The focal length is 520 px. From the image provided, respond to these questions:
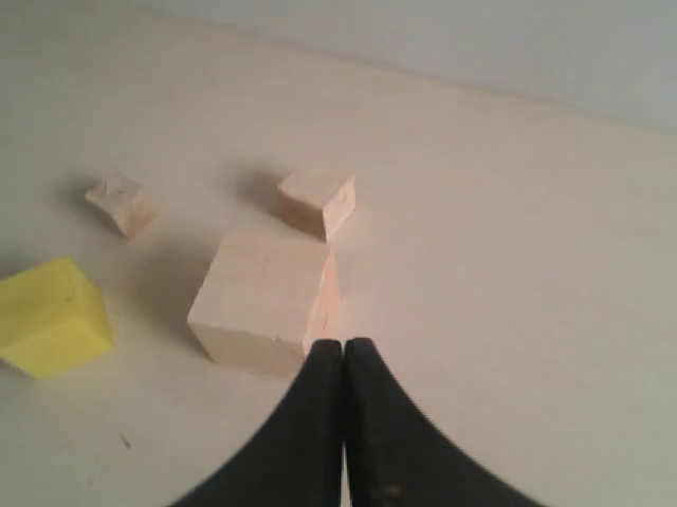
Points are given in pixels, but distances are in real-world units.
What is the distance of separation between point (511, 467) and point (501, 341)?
0.09 m

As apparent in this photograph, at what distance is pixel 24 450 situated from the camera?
373 millimetres

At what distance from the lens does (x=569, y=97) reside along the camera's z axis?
53.9 centimetres

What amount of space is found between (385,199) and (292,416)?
1.374 ft

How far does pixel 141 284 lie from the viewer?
45.3 cm

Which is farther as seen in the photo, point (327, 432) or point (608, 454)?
point (608, 454)

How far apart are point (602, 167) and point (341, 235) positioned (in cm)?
25.9

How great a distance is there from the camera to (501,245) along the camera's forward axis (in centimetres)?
45.2

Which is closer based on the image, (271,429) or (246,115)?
(271,429)

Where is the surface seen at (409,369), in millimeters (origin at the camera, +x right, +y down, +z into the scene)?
(55, 101, 389)

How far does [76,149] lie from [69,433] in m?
0.31

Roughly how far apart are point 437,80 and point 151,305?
39.0 cm

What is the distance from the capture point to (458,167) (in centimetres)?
51.3

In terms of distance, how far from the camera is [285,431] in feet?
0.26

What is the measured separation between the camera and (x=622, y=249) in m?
0.44

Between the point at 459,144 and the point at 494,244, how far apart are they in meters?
0.13

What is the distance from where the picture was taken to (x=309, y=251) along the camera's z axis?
365 millimetres

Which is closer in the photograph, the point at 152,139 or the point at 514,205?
the point at 514,205

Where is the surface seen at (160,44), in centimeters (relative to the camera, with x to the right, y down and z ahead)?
(-23.0, -24.7, 68.7)

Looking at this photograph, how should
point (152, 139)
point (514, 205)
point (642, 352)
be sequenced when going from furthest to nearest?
point (152, 139) > point (514, 205) > point (642, 352)

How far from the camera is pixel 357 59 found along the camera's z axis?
2.062 ft

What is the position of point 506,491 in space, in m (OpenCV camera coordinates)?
(0.020, 0.031, 0.063)

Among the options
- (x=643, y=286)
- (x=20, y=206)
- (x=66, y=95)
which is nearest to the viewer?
(x=643, y=286)
